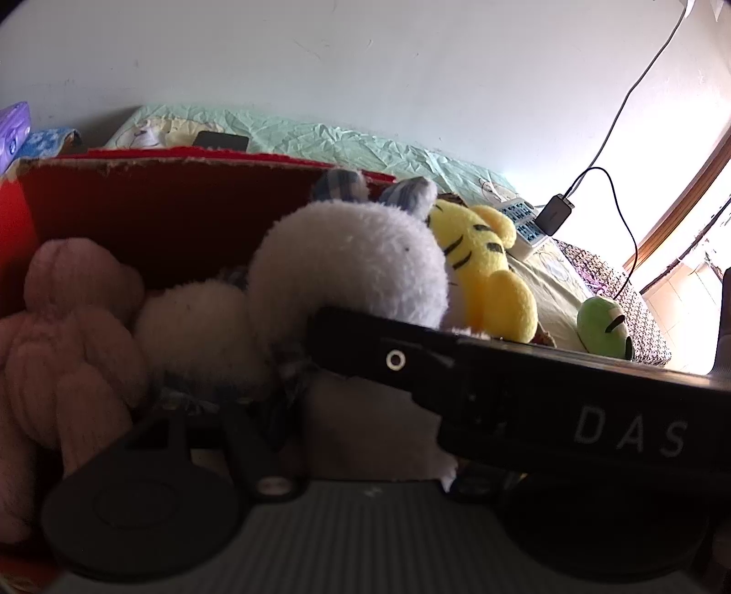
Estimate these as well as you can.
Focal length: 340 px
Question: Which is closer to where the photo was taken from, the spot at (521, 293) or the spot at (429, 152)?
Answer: spot at (521, 293)

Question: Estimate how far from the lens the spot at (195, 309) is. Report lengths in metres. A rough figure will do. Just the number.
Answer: 0.12

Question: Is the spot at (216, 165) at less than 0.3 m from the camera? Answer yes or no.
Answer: yes

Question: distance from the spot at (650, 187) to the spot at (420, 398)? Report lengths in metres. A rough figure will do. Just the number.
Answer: 1.29

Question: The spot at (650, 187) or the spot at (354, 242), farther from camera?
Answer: spot at (650, 187)

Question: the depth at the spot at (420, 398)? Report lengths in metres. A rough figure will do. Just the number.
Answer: 0.08

